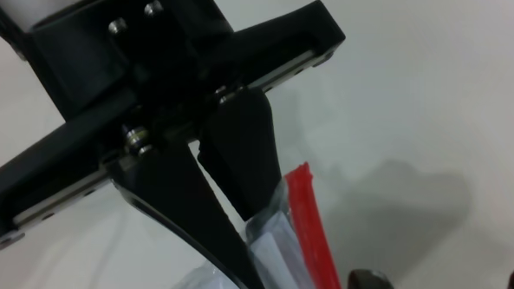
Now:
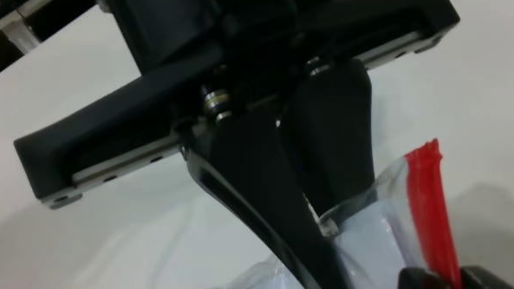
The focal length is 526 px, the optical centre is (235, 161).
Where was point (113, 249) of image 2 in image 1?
[51, 263]
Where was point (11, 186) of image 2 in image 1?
out of view
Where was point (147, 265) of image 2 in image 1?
[86, 274]
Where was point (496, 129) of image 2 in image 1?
[395, 112]
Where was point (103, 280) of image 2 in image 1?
out of view
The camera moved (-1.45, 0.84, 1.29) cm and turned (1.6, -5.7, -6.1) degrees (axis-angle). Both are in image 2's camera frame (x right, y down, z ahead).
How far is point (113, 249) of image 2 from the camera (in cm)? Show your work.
Same point in image 1: (51, 263)
Lens distortion: small
Corrected for the turn = (51, 263) rotated by (-1.6, 5.7, 6.1) degrees = (97, 258)
Parallax in x = 97 - 113 = -16 px
Pixels from centre = 97 - 235 = -138 px
Depth = (focal length × move right - pixels from centre × move ahead) / parallax = (526 × (-1.45) - (-138) × 1.29) / (-16) = (-762.7 - (-178.02)) / (-16) = -584.68 / (-16) = 36.5 cm
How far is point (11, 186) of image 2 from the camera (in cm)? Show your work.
Same point in image 1: out of view, so can't triangulate
Depth by eye ≈ 49.5 cm
